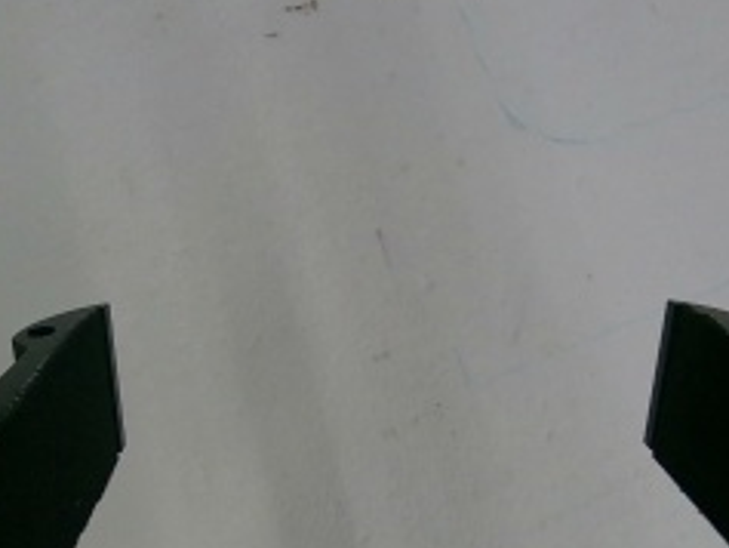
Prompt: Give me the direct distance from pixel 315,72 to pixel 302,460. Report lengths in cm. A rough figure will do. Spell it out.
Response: fourteen centimetres

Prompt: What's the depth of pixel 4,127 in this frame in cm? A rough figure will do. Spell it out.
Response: twenty-three centimetres

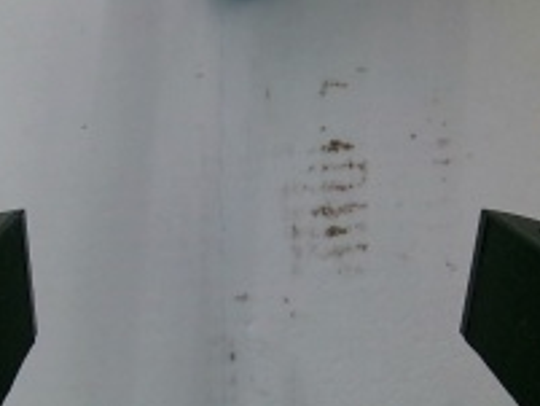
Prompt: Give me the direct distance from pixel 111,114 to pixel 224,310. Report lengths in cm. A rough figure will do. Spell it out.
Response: thirteen centimetres

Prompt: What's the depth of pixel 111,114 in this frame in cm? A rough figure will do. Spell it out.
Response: thirty-three centimetres

